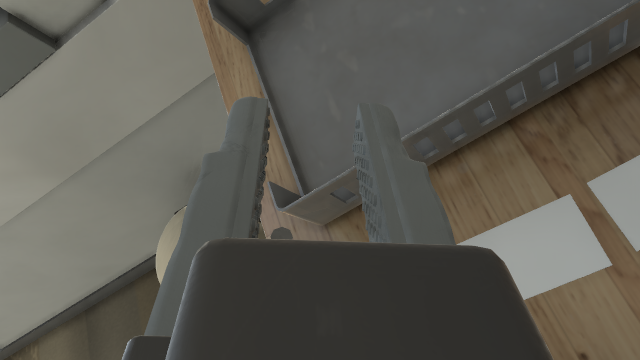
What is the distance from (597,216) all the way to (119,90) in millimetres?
936

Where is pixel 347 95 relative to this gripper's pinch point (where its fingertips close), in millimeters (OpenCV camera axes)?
(28, -59, 300)

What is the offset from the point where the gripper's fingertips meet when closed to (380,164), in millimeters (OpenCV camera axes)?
(18, 14, -37)

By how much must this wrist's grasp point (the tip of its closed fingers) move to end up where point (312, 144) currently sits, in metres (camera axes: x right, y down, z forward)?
(-0.004, -0.014, 0.301)

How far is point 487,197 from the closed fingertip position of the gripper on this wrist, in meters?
0.25

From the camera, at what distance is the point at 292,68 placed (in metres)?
0.51

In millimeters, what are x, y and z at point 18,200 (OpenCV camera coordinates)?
(-715, 49, 1218)

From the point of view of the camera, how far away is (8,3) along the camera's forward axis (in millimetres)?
838

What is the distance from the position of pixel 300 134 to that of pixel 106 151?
877 millimetres

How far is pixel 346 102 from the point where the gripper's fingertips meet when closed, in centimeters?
30.4

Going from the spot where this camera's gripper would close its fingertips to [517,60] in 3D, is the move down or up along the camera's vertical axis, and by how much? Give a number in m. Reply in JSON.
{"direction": "up", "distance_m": 0.075}

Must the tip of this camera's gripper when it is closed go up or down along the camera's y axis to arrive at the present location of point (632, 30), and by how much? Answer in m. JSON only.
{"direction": "up", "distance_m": 0.080}

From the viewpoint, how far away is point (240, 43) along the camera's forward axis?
0.56 metres

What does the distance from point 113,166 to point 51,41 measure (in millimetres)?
414

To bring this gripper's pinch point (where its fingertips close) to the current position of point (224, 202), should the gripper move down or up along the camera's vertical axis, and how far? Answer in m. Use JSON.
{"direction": "down", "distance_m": 0.023}

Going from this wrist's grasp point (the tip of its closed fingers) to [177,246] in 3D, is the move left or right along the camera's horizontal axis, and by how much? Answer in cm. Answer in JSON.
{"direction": "left", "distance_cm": 2.5}

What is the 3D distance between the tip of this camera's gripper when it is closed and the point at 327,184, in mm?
209

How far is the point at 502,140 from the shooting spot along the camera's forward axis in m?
0.39

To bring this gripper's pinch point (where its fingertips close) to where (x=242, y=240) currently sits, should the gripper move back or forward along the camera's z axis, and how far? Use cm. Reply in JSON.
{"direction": "back", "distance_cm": 11.7}

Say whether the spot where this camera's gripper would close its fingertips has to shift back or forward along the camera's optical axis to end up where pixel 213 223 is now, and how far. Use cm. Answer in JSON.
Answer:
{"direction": "back", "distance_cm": 6.4}
